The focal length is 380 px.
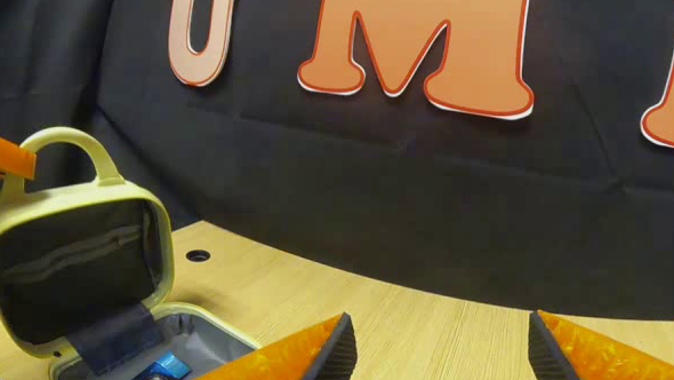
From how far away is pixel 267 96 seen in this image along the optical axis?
0.609 metres

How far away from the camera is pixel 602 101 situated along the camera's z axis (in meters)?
0.356

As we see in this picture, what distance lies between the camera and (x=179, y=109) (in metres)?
0.743

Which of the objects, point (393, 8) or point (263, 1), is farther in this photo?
point (263, 1)

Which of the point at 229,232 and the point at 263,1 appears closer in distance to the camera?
the point at 263,1

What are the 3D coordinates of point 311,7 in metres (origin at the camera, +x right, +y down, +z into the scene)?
(-0.057, -0.313, 0.511)

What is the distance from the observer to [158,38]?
2.402 feet

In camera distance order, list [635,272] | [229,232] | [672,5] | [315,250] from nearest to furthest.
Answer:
[672,5], [635,272], [315,250], [229,232]

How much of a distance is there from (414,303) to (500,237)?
0.205m

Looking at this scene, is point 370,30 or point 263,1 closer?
point 370,30

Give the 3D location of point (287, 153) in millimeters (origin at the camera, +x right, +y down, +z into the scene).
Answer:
(-88, -68, 635)

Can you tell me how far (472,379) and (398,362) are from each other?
10.6cm

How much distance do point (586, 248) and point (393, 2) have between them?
1.617ft

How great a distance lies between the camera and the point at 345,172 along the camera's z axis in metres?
0.590

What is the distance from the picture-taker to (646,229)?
15.19 inches

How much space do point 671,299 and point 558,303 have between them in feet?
0.679

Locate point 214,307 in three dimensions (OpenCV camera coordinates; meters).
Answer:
(-0.219, 0.221, 0.576)

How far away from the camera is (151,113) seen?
808 mm

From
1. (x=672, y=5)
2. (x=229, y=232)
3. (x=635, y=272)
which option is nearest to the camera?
(x=672, y=5)

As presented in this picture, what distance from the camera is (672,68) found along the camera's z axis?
0.949 ft

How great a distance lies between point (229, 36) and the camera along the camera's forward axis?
608 mm

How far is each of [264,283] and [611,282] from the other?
23.31 inches

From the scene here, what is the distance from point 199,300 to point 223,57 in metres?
0.481
